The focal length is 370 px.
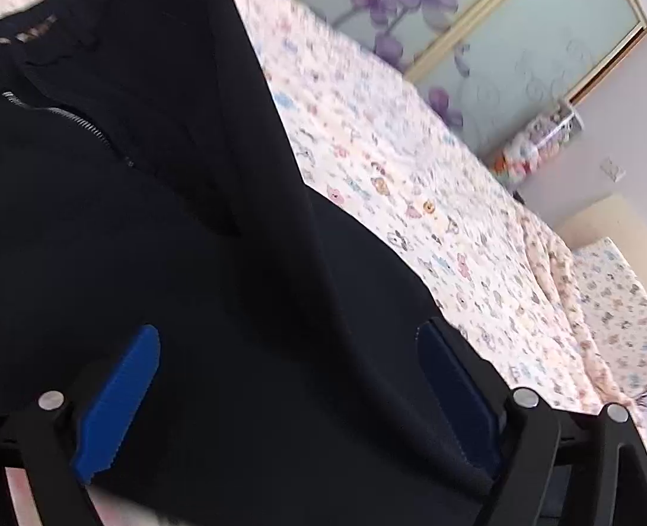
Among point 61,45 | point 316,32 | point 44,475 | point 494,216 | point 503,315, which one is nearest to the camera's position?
point 44,475

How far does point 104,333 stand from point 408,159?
0.675m

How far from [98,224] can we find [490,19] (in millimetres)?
2297

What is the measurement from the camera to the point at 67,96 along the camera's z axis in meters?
0.187

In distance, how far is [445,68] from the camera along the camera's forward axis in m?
1.873

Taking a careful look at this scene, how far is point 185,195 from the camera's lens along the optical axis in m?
0.211

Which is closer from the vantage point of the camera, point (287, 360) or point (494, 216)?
point (287, 360)

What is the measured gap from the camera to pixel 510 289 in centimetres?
71.5

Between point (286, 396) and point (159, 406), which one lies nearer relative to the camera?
point (159, 406)

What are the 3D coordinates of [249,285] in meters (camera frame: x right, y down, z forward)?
(-0.042, 0.013, 0.206)

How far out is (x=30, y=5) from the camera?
19.1 cm

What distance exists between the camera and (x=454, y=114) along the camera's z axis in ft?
6.752

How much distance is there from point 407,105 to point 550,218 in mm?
1200

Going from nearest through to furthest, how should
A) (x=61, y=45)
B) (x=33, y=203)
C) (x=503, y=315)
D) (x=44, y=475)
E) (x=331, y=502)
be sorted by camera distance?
1. (x=44, y=475)
2. (x=33, y=203)
3. (x=331, y=502)
4. (x=61, y=45)
5. (x=503, y=315)

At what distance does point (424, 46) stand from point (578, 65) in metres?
1.100

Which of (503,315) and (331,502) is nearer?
(331,502)

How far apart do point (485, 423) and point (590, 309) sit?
131.4 cm

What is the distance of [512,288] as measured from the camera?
72.8 centimetres

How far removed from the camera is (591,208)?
1.398m

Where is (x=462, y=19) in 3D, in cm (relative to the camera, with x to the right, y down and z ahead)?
(84.2, -136.4, 166.0)

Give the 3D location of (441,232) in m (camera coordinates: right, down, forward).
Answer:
(0.194, -0.047, 0.578)

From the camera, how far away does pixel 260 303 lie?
8.04 inches

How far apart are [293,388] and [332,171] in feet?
0.955
